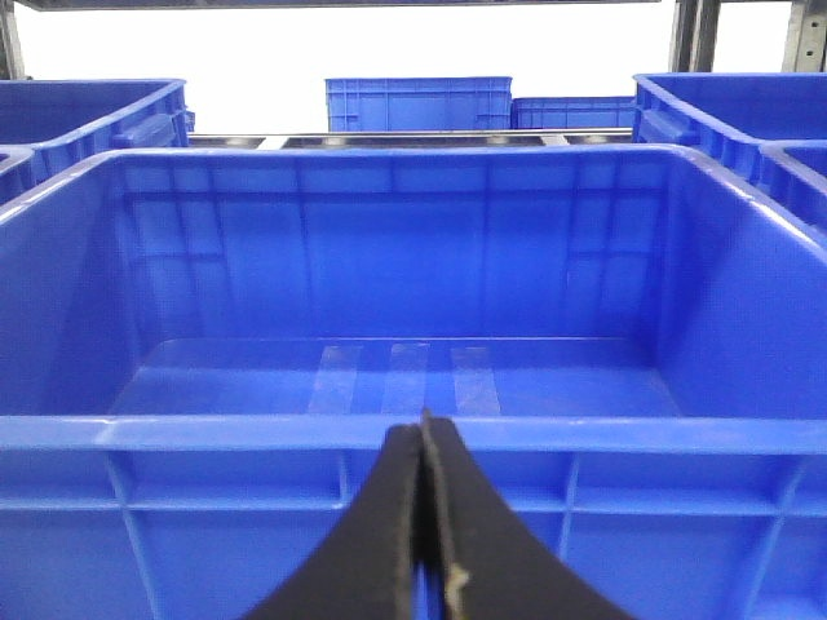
what in-plane offset gets the end effector aligned with the empty blue box at (414, 433) in the wrist cam view -> The move is 0.2 cm to the left and 1.2 cm up.
How far is the empty blue box at (414, 433) from me, looking through this camera? -> That's 10.7 cm.
